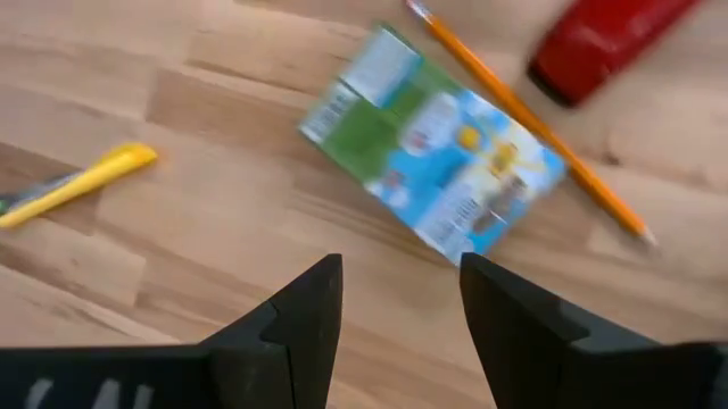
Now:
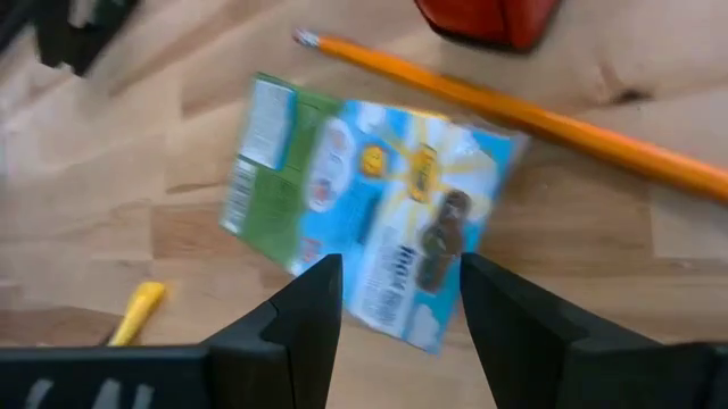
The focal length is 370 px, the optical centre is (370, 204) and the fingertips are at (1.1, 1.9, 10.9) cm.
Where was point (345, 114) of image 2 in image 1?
[460, 96]
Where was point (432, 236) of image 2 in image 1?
[494, 201]
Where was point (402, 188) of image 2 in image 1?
[484, 163]
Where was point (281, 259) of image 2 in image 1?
[359, 177]
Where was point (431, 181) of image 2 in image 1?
[507, 166]
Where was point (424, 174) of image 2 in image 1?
[504, 161]
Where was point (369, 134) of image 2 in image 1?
[473, 119]
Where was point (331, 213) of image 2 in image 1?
[421, 159]
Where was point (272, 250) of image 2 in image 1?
[351, 167]
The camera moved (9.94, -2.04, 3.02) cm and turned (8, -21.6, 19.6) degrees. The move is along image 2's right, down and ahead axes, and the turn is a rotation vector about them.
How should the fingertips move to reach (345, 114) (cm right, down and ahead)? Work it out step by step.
In image 1: (460, 96)
Lens distortion: small
Corrected for the turn = (460, 96) rotated by (-8, 21.6, -19.6) degrees = (580, 85)
Disparity in x = 580 − 345 = 235 px
Pixels from centre = 580 − 370 = 210 px
Depth = (focal length × move right − pixels from centre × move ahead) / disparity = (370 × 9.94 − 210 × 3.02) / 235 = (3677.8 − 634.2) / 235 = 3043.6 / 235 = 13.0 cm
Right of the camera = (x − centre x) × depth / focal length = (345 − 370) × 13.0 / 370 = -0.9 cm
Down from the camera = (y − centre y) × depth / focal length = (114 − 204) × 13.0 / 370 = -3.2 cm
From the fingertips = (right, down, depth) − fingertips = (-0.9, -3.2, 13.0) − (1.1, 1.9, 10.9) = (-2.0, -5.1, 2.1) cm
Is that point where the fingertips would close? no
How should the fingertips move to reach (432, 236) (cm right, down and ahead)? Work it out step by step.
In image 1: (494, 201)
Lens distortion: small
Corrected for the turn = (494, 201) rotated by (-8, 21.6, -19.6) degrees = (678, 179)
Disparity in x = 678 − 432 = 246 px
Pixels from centre = 678 − 370 = 308 px
Depth = (focal length × move right − pixels from centre × move ahead) / disparity = (370 × 9.94 − 308 × 3.02) / 246 = (3677.8 − 930.16) / 246 = 2747.64 / 246 = 11.2 cm
Right of the camera = (x − centre x) × depth / focal length = (432 − 370) × 11.2 / 370 = 1.9 cm
Down from the camera = (y − centre y) × depth / focal length = (236 − 204) × 11.2 / 370 = 1.0 cm
From the fingertips = (right, down, depth) − fingertips = (1.9, 1.0, 11.2) − (1.1, 1.9, 10.9) = (0.8, -0.9, 0.3) cm
Is that point where the fingertips would close? maybe
